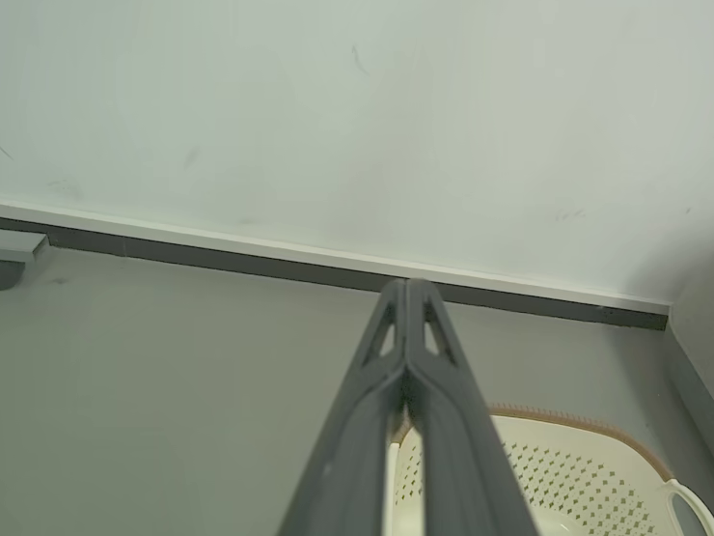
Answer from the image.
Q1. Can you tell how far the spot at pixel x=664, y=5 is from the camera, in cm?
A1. That's 55.2 cm.

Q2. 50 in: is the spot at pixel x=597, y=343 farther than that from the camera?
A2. no

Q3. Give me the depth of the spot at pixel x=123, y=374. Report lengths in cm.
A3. I'd say 61.6 cm.

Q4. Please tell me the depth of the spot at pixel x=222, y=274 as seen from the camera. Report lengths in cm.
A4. 78.5 cm.

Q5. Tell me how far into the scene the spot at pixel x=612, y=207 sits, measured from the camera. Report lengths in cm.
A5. Close to 71.6 cm.

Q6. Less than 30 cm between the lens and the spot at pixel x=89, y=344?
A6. no

